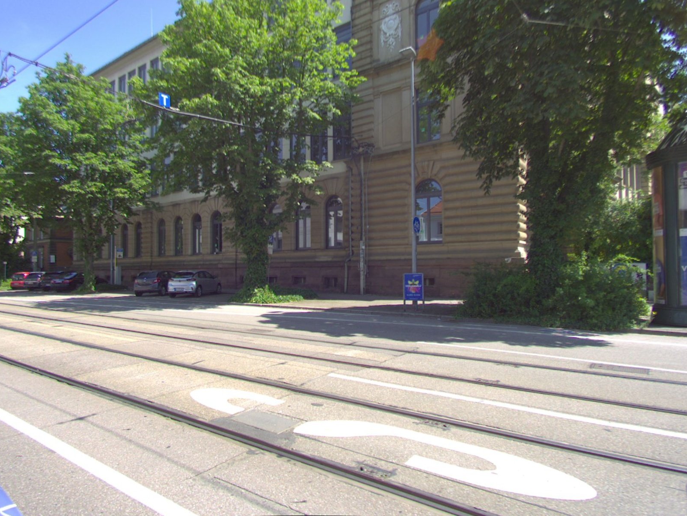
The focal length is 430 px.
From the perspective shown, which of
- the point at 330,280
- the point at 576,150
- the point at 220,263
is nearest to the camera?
the point at 576,150

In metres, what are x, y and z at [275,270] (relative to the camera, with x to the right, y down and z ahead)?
(-4.17, 0.76, 25.94)

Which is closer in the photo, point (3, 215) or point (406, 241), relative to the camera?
point (406, 241)

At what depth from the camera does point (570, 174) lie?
42.7 ft

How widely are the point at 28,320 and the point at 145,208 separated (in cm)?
1669

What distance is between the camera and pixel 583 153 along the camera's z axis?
12.6 m

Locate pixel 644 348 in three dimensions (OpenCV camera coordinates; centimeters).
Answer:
(550, 161, 829)

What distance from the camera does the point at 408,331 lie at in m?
10.5

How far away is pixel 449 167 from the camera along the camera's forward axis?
65.6ft

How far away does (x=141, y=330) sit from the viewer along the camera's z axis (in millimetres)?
10279

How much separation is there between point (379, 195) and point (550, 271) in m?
10.7

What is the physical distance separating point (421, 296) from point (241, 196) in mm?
9984

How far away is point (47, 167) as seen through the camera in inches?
948

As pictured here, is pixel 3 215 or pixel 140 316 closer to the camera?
pixel 140 316

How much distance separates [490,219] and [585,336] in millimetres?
9501

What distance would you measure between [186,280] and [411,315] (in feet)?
43.6

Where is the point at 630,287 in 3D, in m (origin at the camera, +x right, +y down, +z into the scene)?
(7.40, 0.74, 11.66)

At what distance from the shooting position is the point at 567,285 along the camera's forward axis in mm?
12091

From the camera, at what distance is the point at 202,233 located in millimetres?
30076

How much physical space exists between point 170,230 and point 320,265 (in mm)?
14884

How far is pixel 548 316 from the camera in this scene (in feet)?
39.6

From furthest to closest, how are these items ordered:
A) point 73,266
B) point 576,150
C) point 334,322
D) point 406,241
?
point 73,266 > point 406,241 > point 576,150 > point 334,322

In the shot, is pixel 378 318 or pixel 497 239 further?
pixel 497 239
